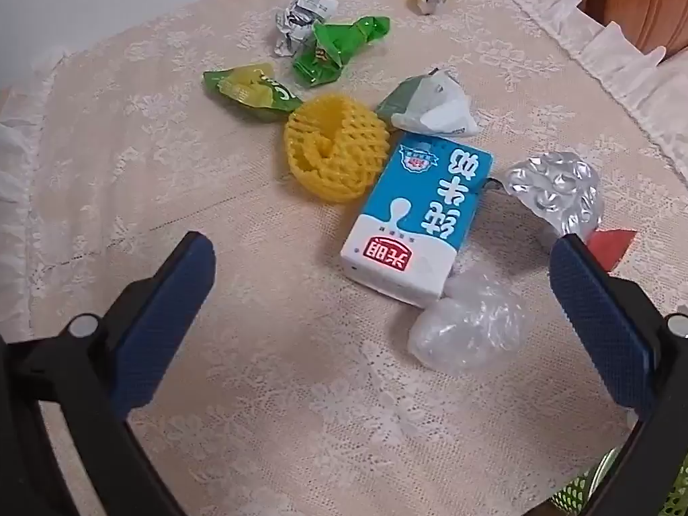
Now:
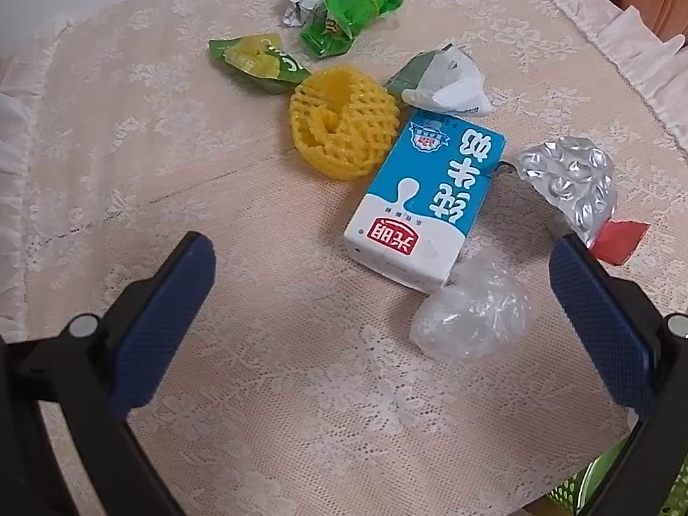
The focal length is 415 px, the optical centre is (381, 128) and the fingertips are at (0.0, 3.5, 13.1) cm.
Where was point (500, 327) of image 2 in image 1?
[495, 336]
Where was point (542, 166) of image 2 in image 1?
[528, 181]
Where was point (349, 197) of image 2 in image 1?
[344, 218]
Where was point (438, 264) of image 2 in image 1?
[432, 278]
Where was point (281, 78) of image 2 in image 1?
[274, 107]
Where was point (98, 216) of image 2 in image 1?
[101, 243]
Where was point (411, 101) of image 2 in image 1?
[400, 124]
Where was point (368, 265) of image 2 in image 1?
[365, 282]
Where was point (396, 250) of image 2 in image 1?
[391, 266]
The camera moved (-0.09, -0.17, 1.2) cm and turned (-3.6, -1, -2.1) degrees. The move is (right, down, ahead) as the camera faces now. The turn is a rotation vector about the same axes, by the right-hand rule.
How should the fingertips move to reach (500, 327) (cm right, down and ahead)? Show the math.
Match in image 1: (495, 336)
Lens distortion: too large to triangulate
Estimated depth ≈ 18.8 cm
Right of the camera ≈ 6.1 cm
Down from the camera ≈ 10.2 cm
Offset = (right, down, depth) - fingertips = (6.1, 10.2, 18.8) - (0.0, 3.5, 13.1) = (6.1, 6.7, 5.7) cm
Between the fingers? no
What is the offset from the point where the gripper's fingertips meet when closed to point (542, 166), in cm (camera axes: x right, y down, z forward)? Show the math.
Match in image 1: (528, 181)
Lens distortion: small
Corrected for the turn = (528, 181) rotated by (3.6, 1, 2.1) degrees = (534, 160)
Disparity in x = 534 - 542 = -8 px, too small to triangulate
Estimated depth ≈ 22.6 cm
Right of the camera ≈ 9.3 cm
Down from the camera ≈ 2.2 cm
Offset = (right, down, depth) - fingertips = (9.3, 2.2, 22.6) - (0.0, 3.5, 13.1) = (9.3, -1.3, 9.5) cm
Between the fingers? no
